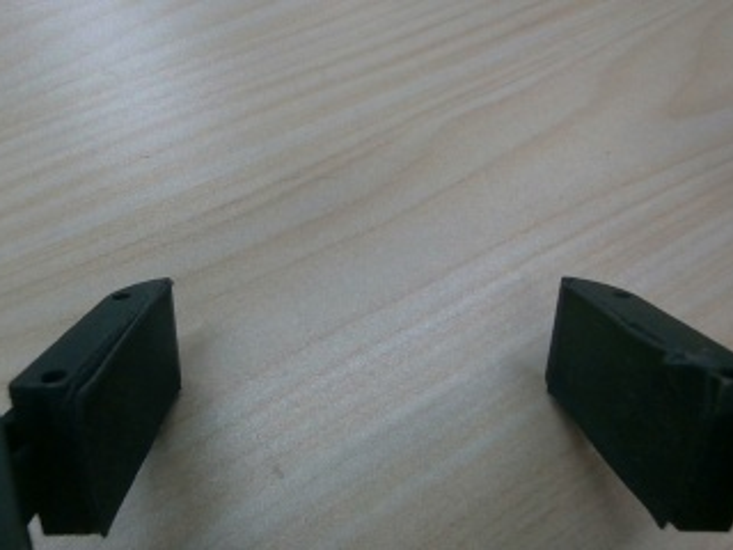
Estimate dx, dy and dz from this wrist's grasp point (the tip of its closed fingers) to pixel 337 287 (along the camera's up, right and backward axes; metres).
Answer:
(0.005, -0.007, -0.001)

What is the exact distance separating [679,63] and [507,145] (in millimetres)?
70

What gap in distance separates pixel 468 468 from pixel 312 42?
0.130 metres

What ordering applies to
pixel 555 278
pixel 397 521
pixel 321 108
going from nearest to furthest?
1. pixel 397 521
2. pixel 555 278
3. pixel 321 108

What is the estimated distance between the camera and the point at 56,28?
0.150m

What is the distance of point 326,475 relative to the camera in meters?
0.095

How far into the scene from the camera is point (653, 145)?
0.471 feet

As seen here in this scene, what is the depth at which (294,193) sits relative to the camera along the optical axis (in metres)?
0.126

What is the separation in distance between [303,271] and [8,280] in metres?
0.069

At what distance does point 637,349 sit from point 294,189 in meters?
0.086

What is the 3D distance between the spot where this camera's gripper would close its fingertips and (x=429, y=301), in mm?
14

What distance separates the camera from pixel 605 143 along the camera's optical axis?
14.3 centimetres

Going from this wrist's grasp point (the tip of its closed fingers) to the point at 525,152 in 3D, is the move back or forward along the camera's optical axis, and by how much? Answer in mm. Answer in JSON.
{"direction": "forward", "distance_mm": 25}

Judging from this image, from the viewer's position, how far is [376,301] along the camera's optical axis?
0.114 meters

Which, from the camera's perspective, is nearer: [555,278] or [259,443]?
[259,443]

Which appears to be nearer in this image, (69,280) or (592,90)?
(69,280)

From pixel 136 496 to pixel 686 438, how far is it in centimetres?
8.9

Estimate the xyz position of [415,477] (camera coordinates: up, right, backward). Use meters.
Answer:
(-0.039, 0.009, -0.097)

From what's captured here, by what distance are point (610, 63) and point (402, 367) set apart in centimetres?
12.1

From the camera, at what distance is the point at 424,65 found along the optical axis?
0.153m

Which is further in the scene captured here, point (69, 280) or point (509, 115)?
point (509, 115)

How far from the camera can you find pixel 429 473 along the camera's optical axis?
3.83 inches

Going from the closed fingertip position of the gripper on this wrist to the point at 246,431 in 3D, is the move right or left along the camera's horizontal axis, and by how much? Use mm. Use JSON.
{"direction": "left", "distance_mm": 25}

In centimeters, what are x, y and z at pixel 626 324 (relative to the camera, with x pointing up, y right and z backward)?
(-0.7, 3.6, -7.2)

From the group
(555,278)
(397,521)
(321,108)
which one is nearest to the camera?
(397,521)

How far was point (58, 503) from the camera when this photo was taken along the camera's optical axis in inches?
2.38

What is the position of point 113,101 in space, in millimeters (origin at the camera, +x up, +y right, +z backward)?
(50, -73, -137)
